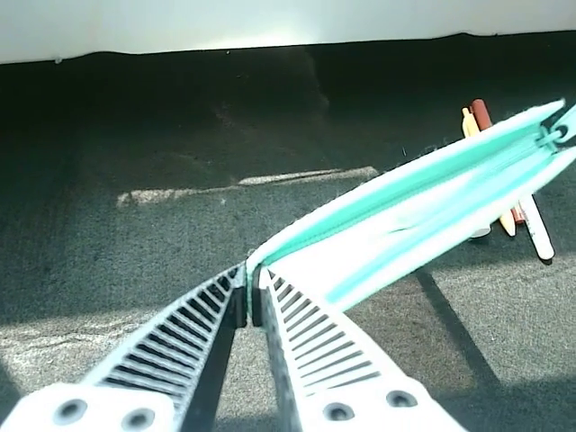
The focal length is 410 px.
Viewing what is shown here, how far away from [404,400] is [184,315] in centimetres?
6.0

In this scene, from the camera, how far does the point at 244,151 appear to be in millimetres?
407

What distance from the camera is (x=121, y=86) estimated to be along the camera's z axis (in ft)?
1.51

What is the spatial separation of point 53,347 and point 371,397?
317mm

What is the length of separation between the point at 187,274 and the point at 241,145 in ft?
0.47

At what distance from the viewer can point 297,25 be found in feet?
1.47

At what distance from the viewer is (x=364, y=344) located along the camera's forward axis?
0.314 feet

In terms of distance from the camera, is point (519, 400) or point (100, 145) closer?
point (519, 400)

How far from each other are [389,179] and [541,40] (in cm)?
44.4

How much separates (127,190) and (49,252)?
0.278 ft

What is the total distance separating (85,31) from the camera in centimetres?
42.9

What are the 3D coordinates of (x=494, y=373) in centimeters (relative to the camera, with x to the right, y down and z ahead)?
(14.9, 11.3, 29.5)

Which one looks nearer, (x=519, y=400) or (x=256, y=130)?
(x=519, y=400)

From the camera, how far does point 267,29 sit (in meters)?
0.45

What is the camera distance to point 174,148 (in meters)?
0.41

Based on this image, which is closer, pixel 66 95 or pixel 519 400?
pixel 519 400

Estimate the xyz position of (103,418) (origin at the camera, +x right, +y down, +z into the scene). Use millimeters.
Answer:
(-31, 34, 68)

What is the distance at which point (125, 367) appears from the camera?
3.41 inches

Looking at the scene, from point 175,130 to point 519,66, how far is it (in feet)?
1.26

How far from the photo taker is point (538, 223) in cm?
35.4

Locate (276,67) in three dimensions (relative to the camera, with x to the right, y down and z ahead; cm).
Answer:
(-1.4, -17.2, 46.4)
